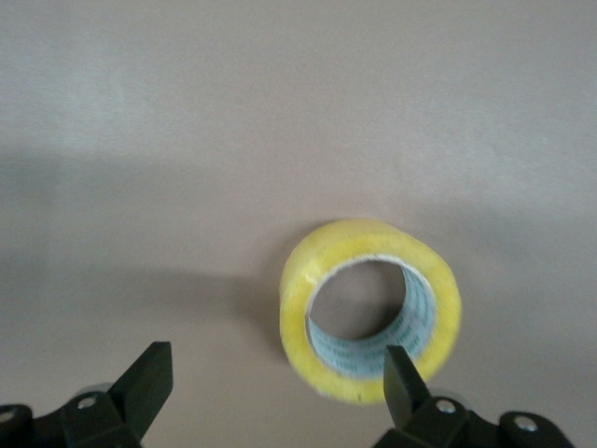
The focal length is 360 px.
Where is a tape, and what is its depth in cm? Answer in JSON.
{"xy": [342, 369], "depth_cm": 22.4}
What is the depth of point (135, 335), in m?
0.256
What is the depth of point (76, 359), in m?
0.256
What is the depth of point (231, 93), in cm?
23.4
